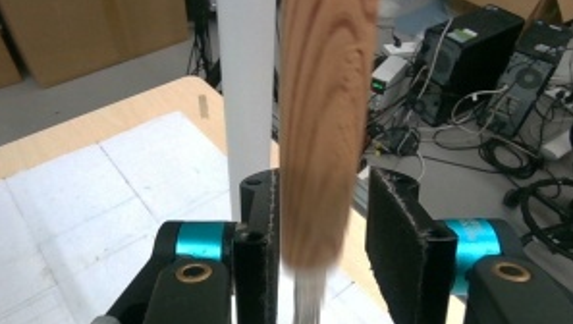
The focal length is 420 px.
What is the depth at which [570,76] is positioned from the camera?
6.416 feet

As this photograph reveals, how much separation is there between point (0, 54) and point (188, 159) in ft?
4.949

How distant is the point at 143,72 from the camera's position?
73.26 inches

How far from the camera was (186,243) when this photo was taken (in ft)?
0.264

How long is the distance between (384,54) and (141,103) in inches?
61.96

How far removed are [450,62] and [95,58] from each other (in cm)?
142.7

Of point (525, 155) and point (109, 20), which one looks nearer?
point (525, 155)

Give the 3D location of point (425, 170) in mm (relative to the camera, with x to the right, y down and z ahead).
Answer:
(501, 33, 1520)

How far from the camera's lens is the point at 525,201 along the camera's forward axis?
123.7 cm

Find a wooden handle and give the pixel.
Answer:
(330,103)

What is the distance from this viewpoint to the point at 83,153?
585mm

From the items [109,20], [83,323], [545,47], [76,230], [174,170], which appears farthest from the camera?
[109,20]

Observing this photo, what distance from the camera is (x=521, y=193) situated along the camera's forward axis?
1.316 metres

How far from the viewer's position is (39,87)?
173.7 centimetres

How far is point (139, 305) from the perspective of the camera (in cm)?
7.0

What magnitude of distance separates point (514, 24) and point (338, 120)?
1752mm

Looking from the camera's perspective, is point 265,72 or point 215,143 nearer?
point 265,72

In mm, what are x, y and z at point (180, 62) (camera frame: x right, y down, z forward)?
(-483, -449, 1928)
